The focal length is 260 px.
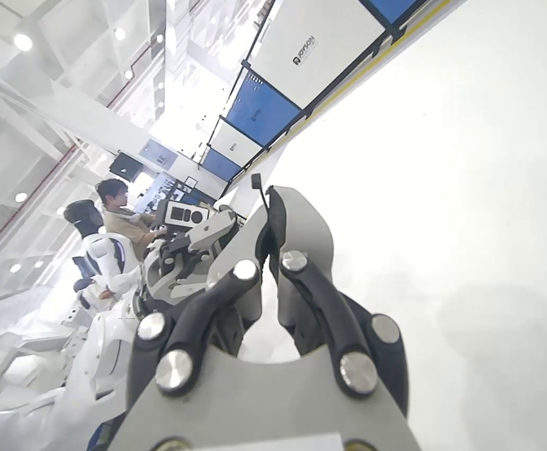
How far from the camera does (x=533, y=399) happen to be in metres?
0.12

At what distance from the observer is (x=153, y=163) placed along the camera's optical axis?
4.41 metres

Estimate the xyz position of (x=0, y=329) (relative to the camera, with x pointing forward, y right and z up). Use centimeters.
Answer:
(468.2, -527.0, -199.9)

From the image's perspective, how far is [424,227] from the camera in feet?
0.71

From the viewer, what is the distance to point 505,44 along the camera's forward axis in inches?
9.06

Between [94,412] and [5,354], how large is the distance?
5.90m

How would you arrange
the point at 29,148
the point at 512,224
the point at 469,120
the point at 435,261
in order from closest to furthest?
the point at 512,224 < the point at 435,261 < the point at 469,120 < the point at 29,148

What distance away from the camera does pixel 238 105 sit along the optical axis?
3.24 meters

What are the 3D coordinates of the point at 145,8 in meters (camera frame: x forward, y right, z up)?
(4.338, -2.489, 4.237)

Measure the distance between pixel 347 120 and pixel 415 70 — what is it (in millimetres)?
142

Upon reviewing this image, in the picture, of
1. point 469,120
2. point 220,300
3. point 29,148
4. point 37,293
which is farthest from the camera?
point 37,293

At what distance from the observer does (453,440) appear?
5.41 inches

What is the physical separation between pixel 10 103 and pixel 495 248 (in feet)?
19.20

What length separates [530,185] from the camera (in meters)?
0.16

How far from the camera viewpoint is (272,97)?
2.86 m

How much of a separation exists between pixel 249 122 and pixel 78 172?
4.16 meters

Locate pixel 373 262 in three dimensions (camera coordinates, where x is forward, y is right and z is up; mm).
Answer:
(246, 103, -37)

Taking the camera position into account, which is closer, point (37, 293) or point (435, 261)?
point (435, 261)

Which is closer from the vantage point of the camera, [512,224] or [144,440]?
[144,440]

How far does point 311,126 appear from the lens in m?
0.66

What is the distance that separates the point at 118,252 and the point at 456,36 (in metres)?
1.77

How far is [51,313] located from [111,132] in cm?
375.9
